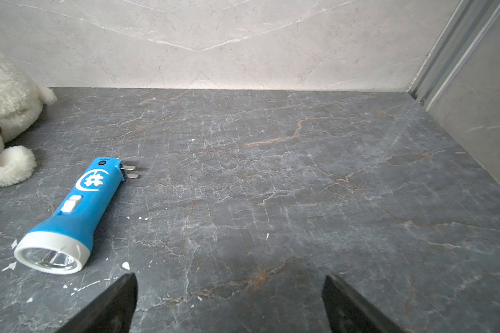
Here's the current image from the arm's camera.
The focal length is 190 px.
Which way should I jog the tool to line it up with the blue flashlight located at (54, 249), left or right? -> My answer: left.
From this vantage point, how far off is the blue flashlight located at (54, 249)? Report lengths in cm. Round it. -> It's about 15 cm away.
